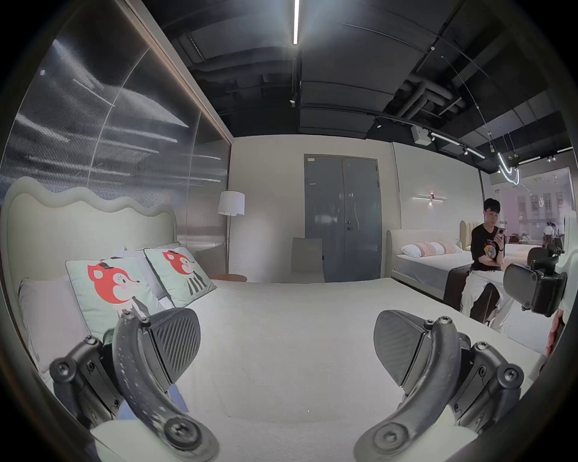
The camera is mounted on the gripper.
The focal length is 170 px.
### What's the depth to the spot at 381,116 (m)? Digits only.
2.09

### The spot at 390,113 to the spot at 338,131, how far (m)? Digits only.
1.51

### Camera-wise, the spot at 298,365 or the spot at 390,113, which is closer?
spot at 298,365

